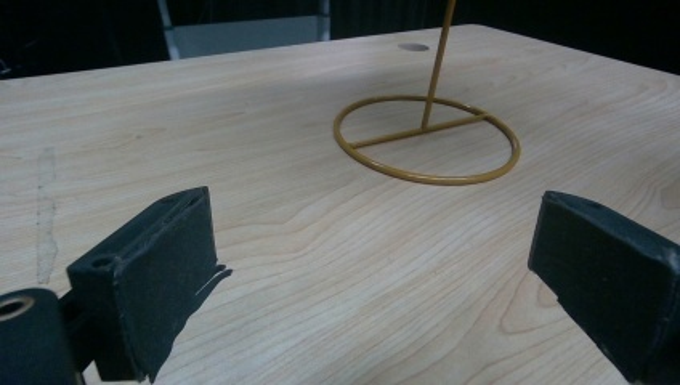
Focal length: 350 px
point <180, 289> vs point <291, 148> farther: Point <291, 148>
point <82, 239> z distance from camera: 19cm
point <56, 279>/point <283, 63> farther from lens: Point <283, 63>
